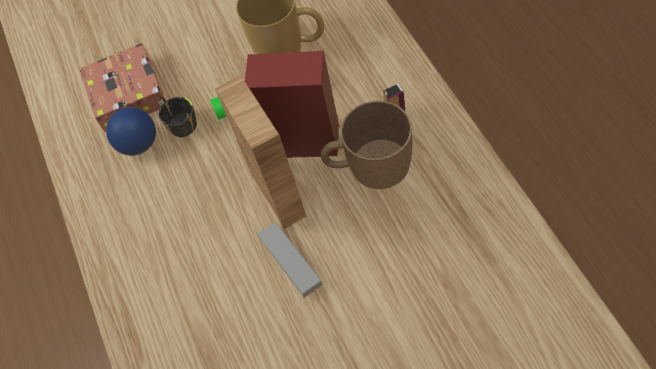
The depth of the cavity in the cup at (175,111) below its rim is 3.1cm.
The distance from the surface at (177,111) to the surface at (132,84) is 7.4cm.
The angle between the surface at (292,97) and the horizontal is 90°.
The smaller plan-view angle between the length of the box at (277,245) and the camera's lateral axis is 55°.
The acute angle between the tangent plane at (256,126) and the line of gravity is 90°.
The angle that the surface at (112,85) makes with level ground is 0°.
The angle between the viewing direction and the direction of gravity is 31°.
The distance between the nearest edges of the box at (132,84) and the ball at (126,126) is 1.1cm.
